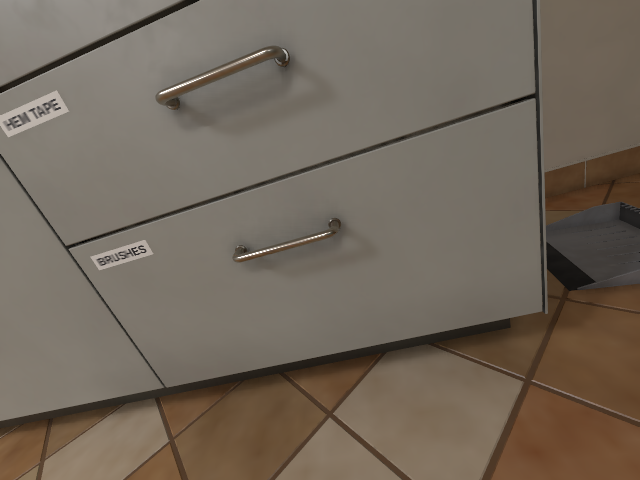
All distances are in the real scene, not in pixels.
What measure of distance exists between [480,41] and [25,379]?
0.83m

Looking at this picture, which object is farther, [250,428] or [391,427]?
[250,428]

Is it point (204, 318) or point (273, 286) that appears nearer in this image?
point (273, 286)

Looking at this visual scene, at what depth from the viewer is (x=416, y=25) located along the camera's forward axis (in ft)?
0.85

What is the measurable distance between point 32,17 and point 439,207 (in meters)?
0.47

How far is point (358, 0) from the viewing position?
0.25m

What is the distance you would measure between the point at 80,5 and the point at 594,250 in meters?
0.91

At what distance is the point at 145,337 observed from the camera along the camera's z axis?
0.43 m

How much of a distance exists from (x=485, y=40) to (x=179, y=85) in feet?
0.97

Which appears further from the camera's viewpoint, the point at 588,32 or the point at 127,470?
the point at 588,32

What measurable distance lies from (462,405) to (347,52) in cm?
46.8

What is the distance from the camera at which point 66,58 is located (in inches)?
11.38

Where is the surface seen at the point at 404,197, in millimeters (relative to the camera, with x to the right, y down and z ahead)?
(100, -50, 321)

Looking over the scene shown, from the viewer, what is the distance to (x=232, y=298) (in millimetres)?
389

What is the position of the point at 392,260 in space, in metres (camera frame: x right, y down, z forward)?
(0.094, 0.027, 0.352)

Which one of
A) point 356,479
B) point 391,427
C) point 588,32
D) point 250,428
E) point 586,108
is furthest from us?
point 586,108

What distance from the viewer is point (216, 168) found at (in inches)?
12.61

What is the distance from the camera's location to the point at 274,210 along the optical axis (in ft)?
1.10

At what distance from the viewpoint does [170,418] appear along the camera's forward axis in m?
0.53

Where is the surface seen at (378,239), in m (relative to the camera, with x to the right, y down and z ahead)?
(0.074, -0.001, 0.342)

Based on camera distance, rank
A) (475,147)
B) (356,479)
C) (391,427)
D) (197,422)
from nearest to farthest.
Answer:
1. (475,147)
2. (356,479)
3. (391,427)
4. (197,422)

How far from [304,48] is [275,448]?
52.7cm

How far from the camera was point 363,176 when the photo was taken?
314mm
